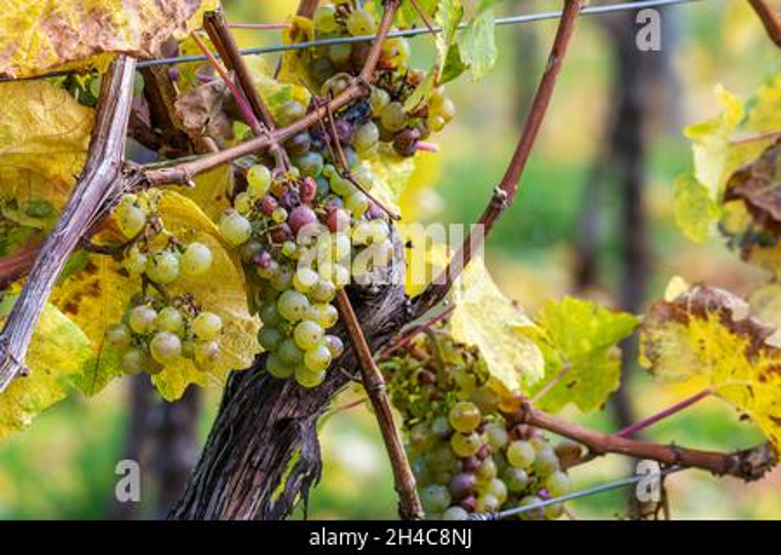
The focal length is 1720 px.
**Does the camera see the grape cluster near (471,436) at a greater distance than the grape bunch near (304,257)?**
yes

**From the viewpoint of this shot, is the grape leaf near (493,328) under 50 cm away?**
no

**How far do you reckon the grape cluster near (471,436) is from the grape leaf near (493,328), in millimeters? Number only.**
81

